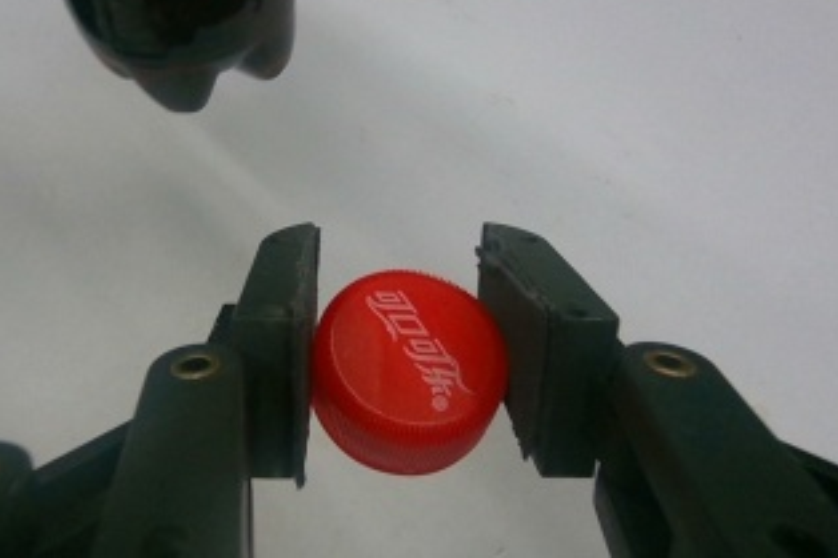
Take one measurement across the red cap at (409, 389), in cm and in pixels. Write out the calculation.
True size ≈ 2.9 cm
Edges: (409, 270), (409, 473)
Size in the image = 473 − 270 = 203 px
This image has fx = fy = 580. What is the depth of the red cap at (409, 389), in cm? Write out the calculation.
Distance = focal length × true size ÷ size in the image = 580 × 2.9 ÷ 203 = 8.3 cm
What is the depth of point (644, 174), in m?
0.233
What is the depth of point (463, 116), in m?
0.257
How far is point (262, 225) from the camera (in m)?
0.233
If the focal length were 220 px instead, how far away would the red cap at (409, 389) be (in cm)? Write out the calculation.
Distance = focal length × true size ÷ size in the image = 220 × 2.9 ÷ 203 = 3.1 cm
